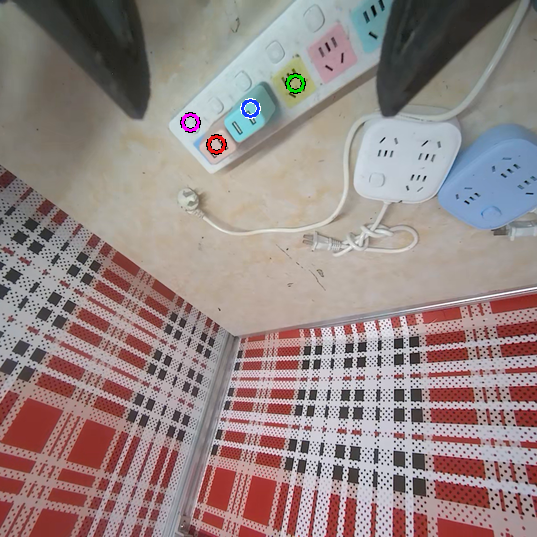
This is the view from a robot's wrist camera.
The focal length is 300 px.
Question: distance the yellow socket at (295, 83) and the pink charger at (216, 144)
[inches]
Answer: 3.8 inches.

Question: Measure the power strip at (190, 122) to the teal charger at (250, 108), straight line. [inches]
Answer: 4.2 inches.

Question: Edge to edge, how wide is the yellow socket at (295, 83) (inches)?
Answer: 1.3 inches.

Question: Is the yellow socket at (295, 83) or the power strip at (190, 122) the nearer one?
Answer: The yellow socket.

